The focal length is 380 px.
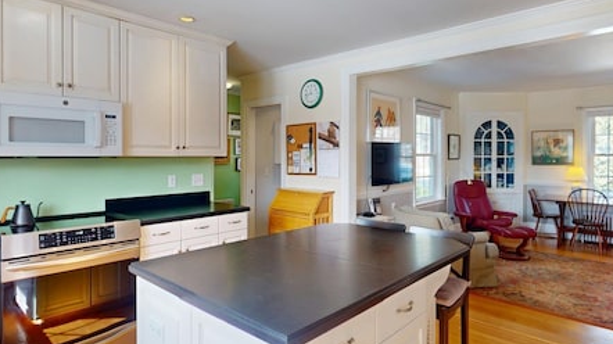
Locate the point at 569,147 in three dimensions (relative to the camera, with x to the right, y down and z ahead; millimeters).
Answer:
(4298, -411, 6324)

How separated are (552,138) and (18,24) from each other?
7.26 m

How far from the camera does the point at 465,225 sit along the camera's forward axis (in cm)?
571

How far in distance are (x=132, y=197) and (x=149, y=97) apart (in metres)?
0.85

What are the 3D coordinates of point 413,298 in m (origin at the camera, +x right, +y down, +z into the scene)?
(0.45, 0.53, 1.61)

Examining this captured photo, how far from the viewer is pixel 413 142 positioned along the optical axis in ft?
18.0

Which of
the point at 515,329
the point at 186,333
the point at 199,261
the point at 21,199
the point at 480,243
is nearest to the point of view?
the point at 186,333

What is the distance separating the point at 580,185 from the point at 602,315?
3599 millimetres

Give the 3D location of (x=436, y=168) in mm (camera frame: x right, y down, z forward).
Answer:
(2064, -67, 6109)

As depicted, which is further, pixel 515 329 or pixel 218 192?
pixel 218 192

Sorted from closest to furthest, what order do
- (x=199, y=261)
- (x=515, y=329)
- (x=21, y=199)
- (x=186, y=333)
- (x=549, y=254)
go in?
(x=186, y=333) → (x=199, y=261) → (x=21, y=199) → (x=515, y=329) → (x=549, y=254)

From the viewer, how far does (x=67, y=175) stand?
275 centimetres

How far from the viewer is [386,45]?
3556 mm

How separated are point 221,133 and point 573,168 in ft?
19.4

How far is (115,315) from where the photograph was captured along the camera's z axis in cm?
249

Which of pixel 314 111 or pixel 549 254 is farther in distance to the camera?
pixel 549 254

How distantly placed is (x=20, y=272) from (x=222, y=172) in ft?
12.2

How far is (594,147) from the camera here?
6222mm

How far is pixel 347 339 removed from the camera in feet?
4.02

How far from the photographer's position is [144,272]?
1.54m

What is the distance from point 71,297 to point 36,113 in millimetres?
1174

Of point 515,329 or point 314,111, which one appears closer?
point 515,329

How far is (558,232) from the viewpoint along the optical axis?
6.14 metres
